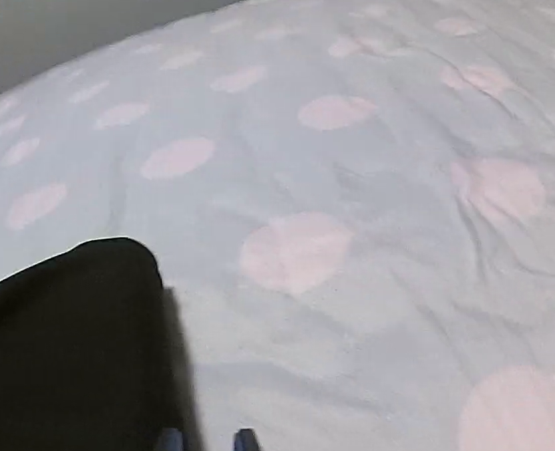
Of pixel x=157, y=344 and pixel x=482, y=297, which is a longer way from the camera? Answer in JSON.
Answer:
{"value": "pixel x=482, y=297"}
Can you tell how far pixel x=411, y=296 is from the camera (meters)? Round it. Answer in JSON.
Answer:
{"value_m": 0.27}
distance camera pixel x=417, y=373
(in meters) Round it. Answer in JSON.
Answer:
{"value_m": 0.23}
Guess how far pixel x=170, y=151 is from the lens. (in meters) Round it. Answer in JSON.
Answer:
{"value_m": 0.47}
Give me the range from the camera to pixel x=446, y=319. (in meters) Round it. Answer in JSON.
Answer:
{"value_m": 0.25}
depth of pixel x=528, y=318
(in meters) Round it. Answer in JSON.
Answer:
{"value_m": 0.24}
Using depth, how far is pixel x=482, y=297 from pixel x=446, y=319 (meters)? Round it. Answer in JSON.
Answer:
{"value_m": 0.03}
